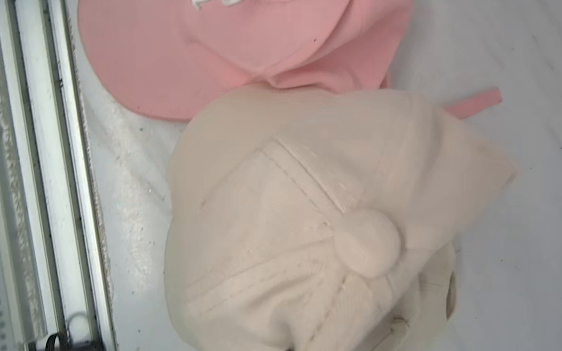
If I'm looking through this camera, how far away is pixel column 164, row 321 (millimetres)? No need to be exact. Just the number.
370
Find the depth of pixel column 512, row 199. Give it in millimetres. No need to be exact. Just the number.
397
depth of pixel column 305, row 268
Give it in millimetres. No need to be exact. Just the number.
94
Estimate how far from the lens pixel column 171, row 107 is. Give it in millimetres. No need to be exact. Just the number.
305
